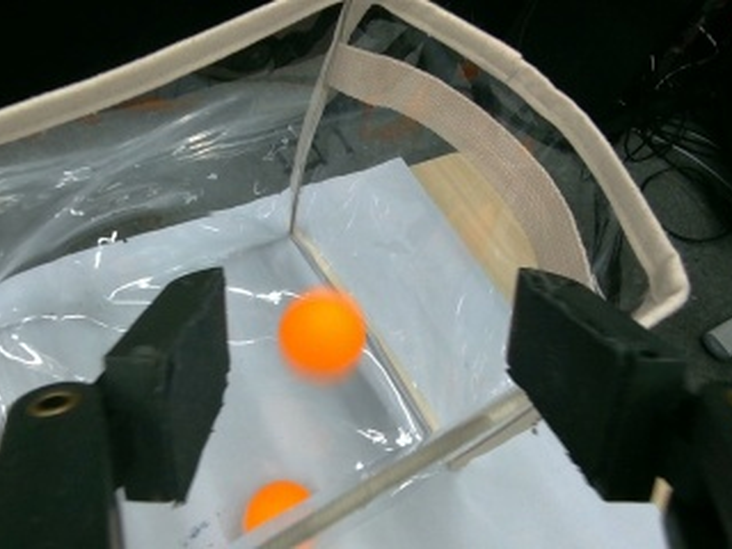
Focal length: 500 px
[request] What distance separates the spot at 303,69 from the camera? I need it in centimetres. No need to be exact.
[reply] Approx. 23 centimetres.
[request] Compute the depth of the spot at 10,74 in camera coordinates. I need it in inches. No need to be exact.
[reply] Approx. 18 inches.
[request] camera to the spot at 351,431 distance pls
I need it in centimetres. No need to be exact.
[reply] Approx. 32 centimetres.
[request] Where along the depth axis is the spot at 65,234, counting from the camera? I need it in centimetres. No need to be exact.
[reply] Approx. 27 centimetres.
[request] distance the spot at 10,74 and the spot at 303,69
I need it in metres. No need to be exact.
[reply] Approx. 0.41 metres.
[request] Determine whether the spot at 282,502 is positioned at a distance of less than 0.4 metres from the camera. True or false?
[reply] True.
